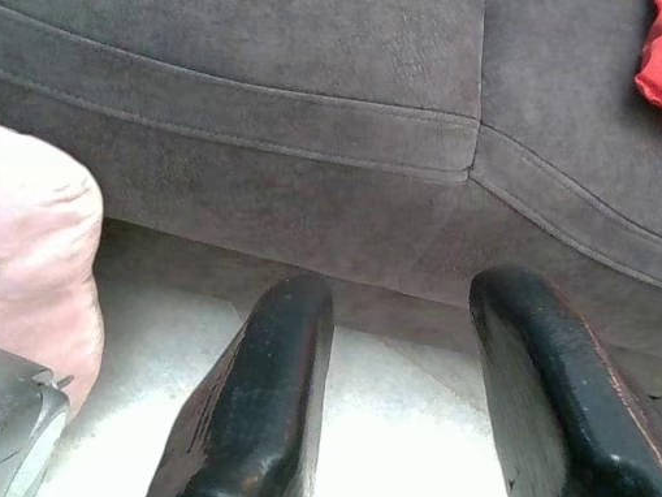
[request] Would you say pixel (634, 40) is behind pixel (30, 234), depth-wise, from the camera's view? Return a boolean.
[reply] True
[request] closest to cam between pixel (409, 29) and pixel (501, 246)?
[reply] Pixel (409, 29).
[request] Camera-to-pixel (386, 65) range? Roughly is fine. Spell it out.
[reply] Thirty-three centimetres.
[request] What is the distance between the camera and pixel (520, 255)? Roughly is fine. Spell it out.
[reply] Forty-one centimetres.
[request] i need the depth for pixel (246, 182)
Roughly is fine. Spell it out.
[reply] Thirty-six centimetres.
